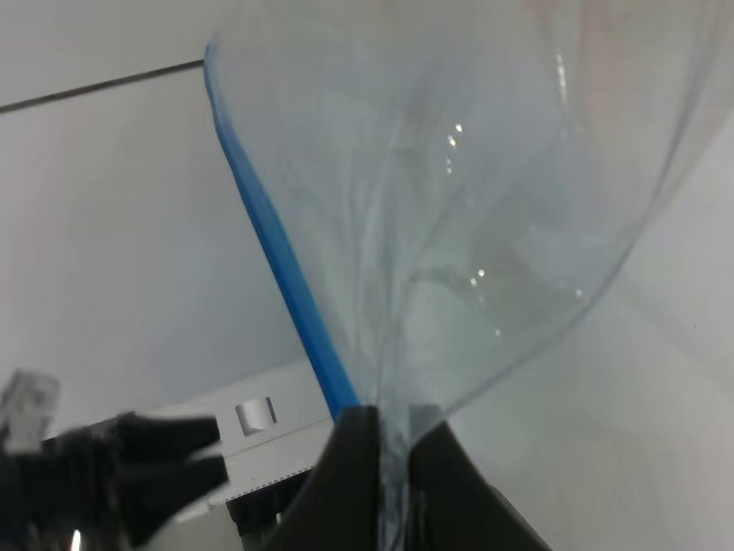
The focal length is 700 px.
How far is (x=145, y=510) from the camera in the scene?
0.328ft

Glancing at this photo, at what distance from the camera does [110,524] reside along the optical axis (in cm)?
8.8

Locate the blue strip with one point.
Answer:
(281, 264)

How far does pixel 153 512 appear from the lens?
104 mm

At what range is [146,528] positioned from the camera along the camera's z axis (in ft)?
0.333
